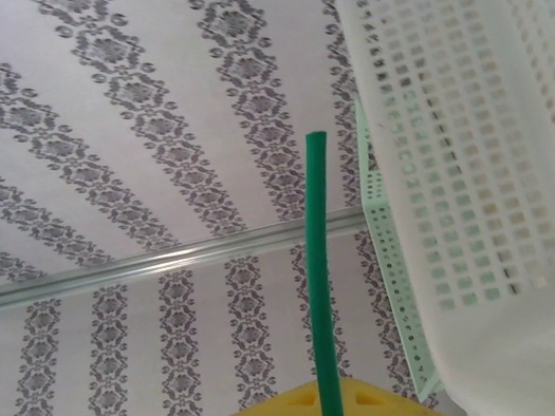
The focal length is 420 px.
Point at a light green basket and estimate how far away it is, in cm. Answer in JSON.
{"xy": [373, 195], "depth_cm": 69.2}
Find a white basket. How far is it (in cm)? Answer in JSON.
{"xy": [517, 99], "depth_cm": 27.7}
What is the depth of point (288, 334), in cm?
77.0
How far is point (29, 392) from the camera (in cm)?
75.4
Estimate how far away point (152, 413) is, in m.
0.726
